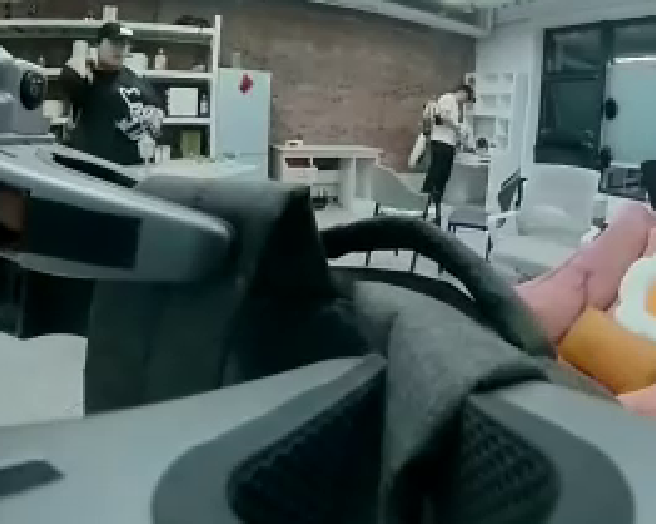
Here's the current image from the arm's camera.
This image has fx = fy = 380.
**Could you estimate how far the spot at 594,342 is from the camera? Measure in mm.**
927

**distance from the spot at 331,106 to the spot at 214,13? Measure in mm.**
1784

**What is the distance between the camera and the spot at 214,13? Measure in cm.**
361.1

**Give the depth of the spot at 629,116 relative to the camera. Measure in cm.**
337.1

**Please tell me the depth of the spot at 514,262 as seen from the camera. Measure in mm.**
1879

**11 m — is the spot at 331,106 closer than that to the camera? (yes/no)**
Yes.

